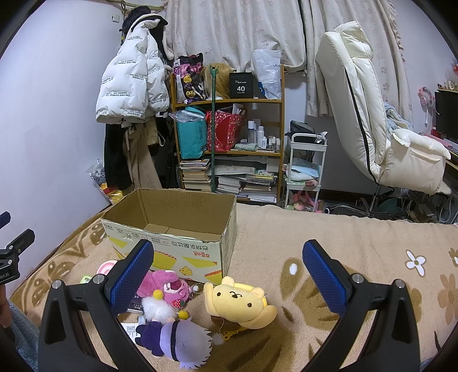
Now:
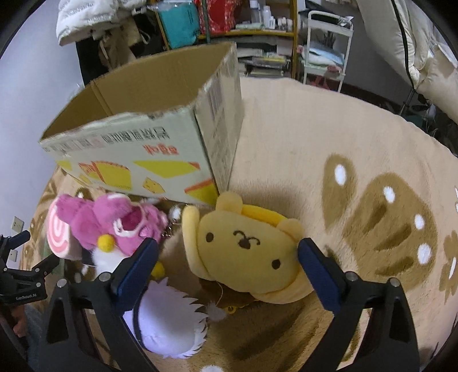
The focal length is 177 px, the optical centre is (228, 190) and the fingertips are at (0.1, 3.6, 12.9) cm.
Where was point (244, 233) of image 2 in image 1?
[234, 292]
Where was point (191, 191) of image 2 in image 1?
[208, 276]
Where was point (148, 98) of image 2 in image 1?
[178, 215]
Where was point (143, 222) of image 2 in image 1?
[181, 287]
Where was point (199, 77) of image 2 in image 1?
[216, 216]
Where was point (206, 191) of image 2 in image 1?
[216, 276]
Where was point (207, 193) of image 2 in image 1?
[216, 278]
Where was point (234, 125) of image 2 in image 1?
[231, 243]
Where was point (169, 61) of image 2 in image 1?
[196, 197]
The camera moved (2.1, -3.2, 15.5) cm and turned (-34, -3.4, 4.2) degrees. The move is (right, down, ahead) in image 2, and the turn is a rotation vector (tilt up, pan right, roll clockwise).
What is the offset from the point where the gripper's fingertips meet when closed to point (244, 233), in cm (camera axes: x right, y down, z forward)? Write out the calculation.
Same point in image 1: (234, 292)
Lens distortion: too large to triangulate
Depth ~ 11.3 cm
Right of the camera = (x - centre x) * depth / focal length = (244 - 228) * 11.3 / 177 = 1.0 cm
Down from the camera = (y - centre y) * depth / focal length = (233 - 190) * 11.3 / 177 = 2.7 cm
From the fingertips = (right, down, depth) - fingertips = (1.0, 2.7, 11.3) - (0.1, 3.6, 12.9) = (0.9, -0.9, -1.6) cm
Between the fingers? maybe
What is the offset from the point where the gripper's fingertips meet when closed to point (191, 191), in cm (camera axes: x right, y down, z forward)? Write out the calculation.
Same point in image 1: (208, 276)
Lens distortion: small
Corrected for the turn = (208, 276) rotated by (34, 3.4, -4.2) degrees = (222, 166)
Shift in x = 222 - 191 = 31 px
Pixels from centre = 222 - 228 = -6 px
Depth = (focal length * move right - pixels from centre * move ahead) / shift = (177 * 2.1 - (-6) * 15.5) / 31 = (371.7 - (-93)) / 31 = 464.7 / 31 = 15.0 cm
Right of the camera = (x - centre x) * depth / focal length = (191 - 228) * 15.0 / 177 = -3.1 cm
Down from the camera = (y - centre y) * depth / focal length = (191 - 190) * 15.0 / 177 = 0.1 cm
From the fingertips = (right, down, depth) - fingertips = (-3.1, 0.1, 15.0) - (0.1, 3.6, 12.9) = (-3.2, -3.5, 2.1) cm
Between the fingers? no
